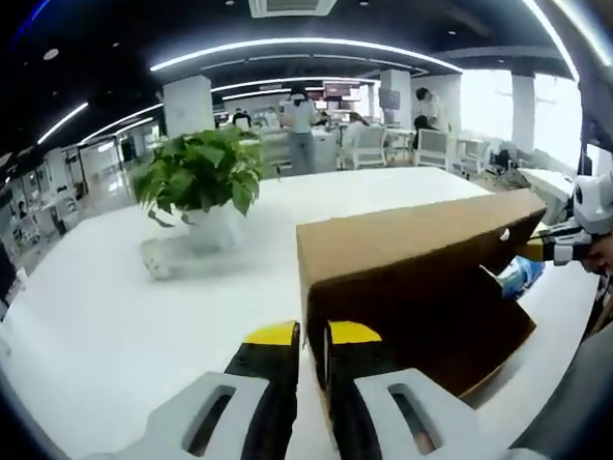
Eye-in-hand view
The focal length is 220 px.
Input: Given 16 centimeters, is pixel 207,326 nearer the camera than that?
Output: no
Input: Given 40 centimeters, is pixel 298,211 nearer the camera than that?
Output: no
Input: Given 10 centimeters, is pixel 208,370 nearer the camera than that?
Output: no
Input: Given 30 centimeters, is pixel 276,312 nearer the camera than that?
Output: no
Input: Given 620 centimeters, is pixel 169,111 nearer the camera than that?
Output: yes
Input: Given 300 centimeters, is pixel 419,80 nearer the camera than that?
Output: no
